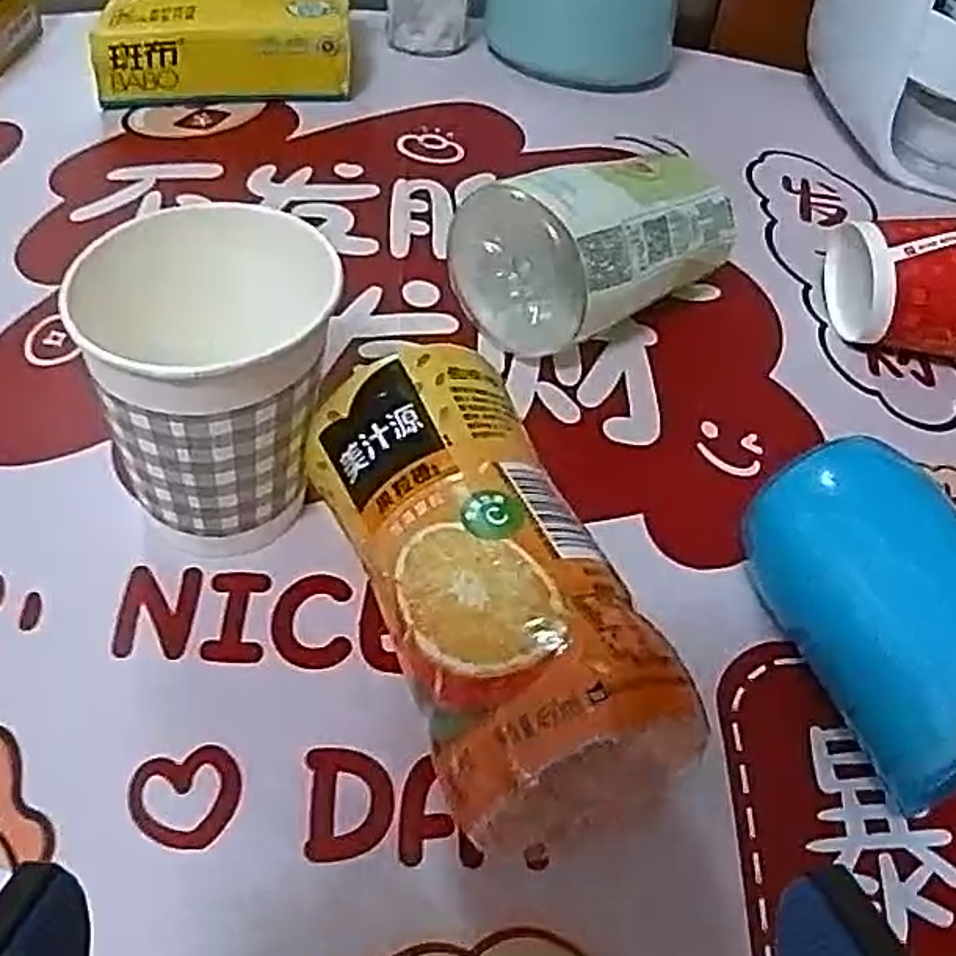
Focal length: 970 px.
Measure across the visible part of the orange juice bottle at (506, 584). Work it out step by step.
Actual span ≈ 5.4 cm
Endpoints: (392, 634), (598, 545)
Span in the image = √((598 − 392)² + (634 − 545)²) = 224 px
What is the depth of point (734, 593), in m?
0.296
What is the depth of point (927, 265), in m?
0.333
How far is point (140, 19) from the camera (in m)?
0.406
